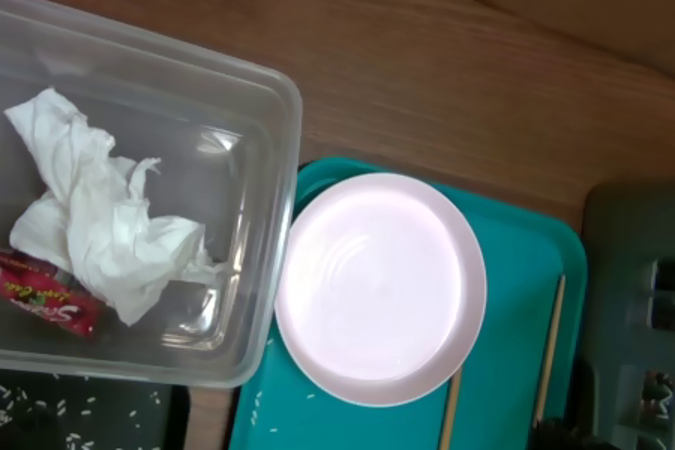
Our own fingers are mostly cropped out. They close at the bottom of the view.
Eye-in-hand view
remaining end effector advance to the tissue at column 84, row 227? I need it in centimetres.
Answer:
approx. 20.9 centimetres
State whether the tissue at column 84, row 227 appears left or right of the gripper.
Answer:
left
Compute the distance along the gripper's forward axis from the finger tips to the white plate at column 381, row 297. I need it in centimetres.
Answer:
approx. 28.4 centimetres
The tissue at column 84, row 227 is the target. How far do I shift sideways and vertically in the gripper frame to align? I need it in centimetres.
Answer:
13.3 centimetres left, then 3.9 centimetres down
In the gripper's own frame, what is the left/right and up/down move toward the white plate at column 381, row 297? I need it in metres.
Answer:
0.068 metres right, then 0.132 metres down
